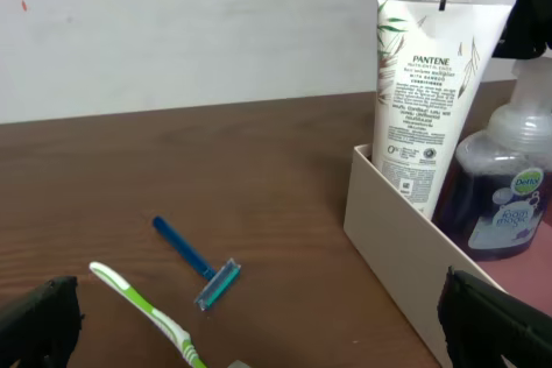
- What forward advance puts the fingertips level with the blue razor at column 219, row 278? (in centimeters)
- 15.9 centimeters
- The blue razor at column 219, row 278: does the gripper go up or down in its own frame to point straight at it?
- down
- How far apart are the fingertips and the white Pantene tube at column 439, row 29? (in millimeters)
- 202 millimeters
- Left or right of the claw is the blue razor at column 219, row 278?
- left
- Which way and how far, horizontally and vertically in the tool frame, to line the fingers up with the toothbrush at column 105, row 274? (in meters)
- left 0.120 meters, then down 0.147 meters
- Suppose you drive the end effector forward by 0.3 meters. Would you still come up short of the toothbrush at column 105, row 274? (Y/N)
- N
